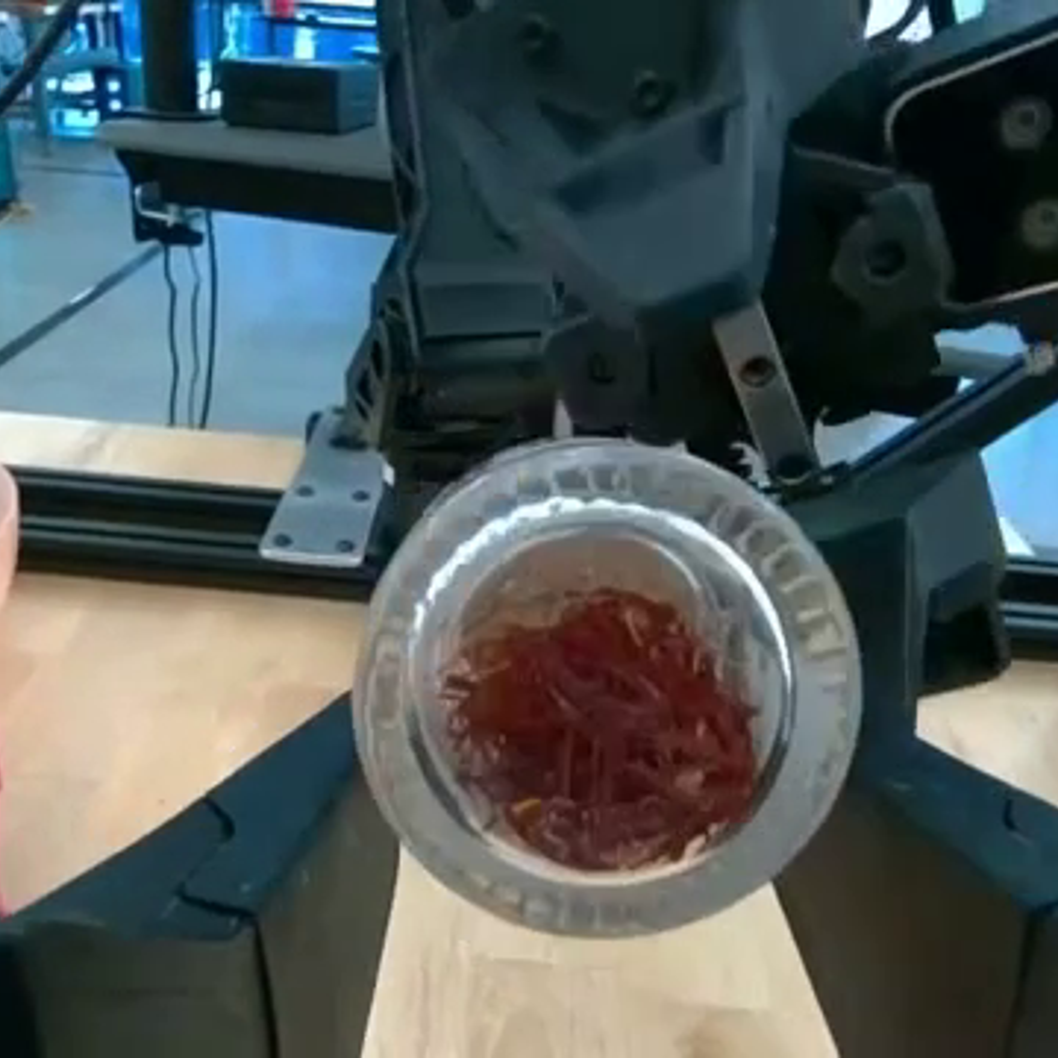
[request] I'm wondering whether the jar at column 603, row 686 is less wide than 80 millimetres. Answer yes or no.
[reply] yes
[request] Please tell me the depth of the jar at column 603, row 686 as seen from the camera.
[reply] 72 millimetres
